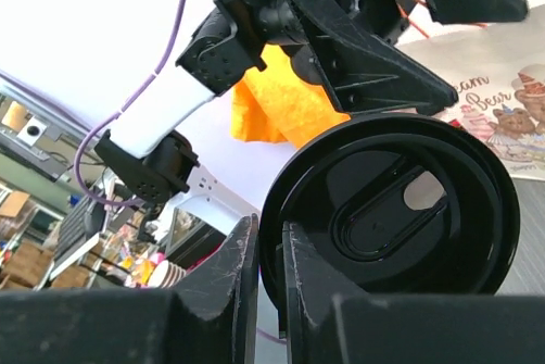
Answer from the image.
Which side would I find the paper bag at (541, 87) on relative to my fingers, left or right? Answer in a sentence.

Horizontally, the paper bag at (541, 87) is offset from the gripper to the right.

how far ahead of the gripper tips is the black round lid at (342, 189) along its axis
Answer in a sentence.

The approach depth from the fingertips to the black round lid is about 11 mm.

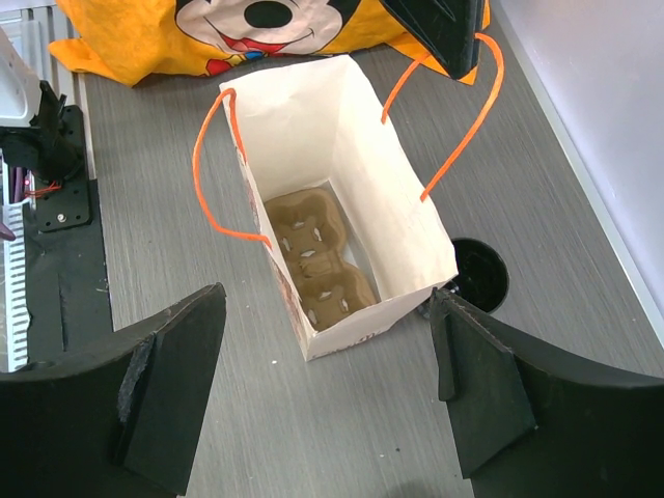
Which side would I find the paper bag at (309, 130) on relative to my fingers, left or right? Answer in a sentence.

Horizontally, the paper bag at (309, 130) is offset from the gripper to the left.

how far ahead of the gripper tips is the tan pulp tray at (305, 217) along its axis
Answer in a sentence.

The approach depth from the fingertips to the tan pulp tray is about 312 mm.

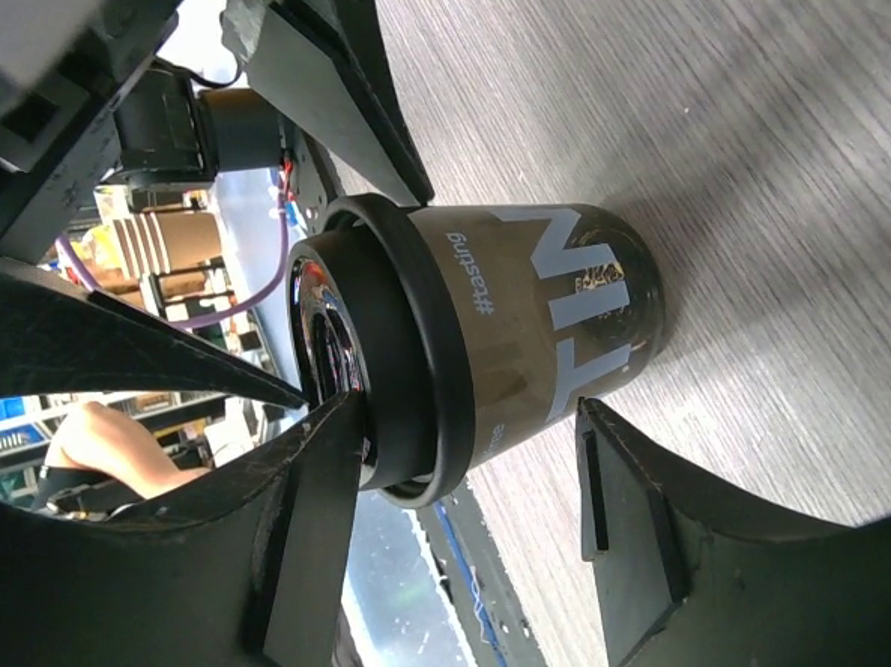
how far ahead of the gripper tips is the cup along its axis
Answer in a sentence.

The approach depth from the fingertips to the cup is about 9 mm.

